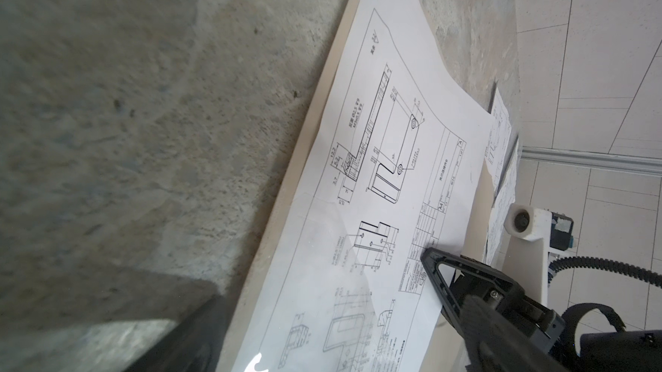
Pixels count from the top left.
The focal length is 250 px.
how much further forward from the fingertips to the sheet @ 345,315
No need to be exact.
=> 4 centimetres
